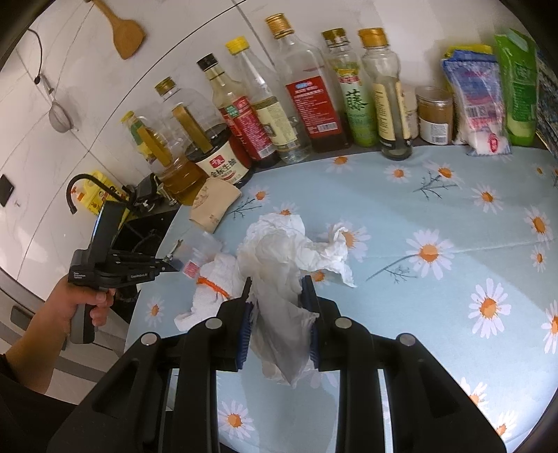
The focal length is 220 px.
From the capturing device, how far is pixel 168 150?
0.370 meters

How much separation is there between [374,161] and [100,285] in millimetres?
416

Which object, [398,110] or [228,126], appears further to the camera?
[228,126]

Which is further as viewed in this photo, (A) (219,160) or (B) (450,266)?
(A) (219,160)

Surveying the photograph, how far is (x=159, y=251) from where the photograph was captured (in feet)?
1.372

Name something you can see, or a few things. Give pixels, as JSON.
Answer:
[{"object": "crumpled white tissue", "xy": [279, 251]}]

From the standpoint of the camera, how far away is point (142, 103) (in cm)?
37.7

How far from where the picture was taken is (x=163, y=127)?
342 mm

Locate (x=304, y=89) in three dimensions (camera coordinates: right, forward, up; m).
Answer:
(0.043, 0.266, 0.210)

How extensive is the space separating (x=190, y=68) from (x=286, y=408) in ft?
1.802

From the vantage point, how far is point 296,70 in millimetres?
249

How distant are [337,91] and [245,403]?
43.7 cm

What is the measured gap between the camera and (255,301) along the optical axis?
0.099 m

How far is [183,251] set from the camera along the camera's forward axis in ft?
1.004

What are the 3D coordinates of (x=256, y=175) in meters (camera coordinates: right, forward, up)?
(-0.039, 0.411, 0.110)

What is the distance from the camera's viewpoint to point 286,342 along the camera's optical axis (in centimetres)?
9.0

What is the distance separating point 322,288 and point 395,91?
26.1cm
